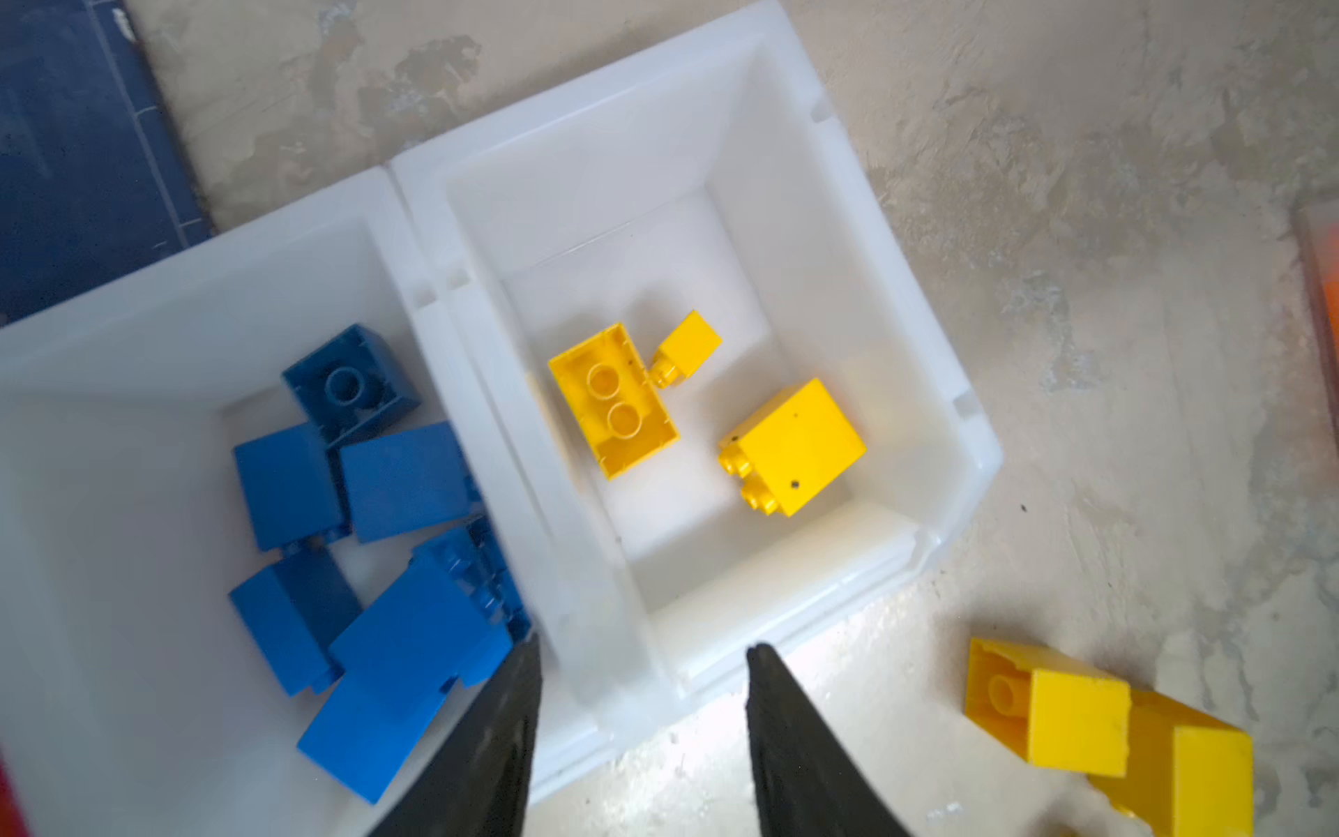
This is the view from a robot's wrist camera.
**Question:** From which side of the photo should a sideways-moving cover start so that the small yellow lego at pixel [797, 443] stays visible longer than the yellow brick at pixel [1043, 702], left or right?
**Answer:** right

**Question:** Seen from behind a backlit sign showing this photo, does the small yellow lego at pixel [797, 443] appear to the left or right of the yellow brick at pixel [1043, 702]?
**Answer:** right

